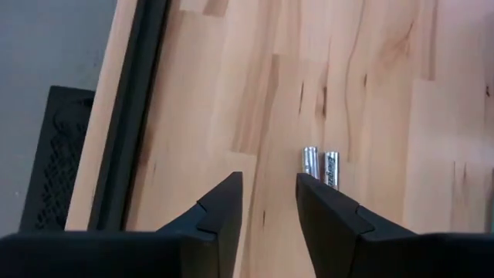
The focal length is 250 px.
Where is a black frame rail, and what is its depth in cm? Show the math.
Location: (127, 116)
Edge pixels: (113, 111), (145, 118)
Size in the image = √((145 - 113)² + (118 - 111)²) = 33 px
Physical size ≈ 2.4 cm
Distance from the camera = focal length · physical size / size in the image = 250 · 2.4 / 33 = 18.2 cm
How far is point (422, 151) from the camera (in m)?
0.219
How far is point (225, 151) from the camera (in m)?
0.207
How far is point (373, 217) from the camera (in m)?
0.066
